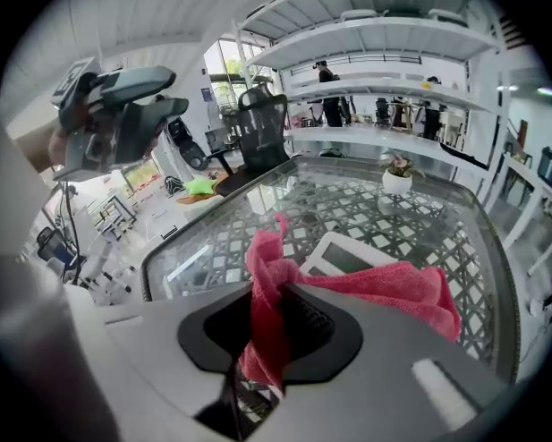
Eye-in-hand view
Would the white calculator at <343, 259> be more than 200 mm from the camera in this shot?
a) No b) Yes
a
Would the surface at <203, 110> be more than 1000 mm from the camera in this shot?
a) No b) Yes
b
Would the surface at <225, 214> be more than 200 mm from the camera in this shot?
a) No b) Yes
b
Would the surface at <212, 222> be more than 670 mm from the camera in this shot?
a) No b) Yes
a
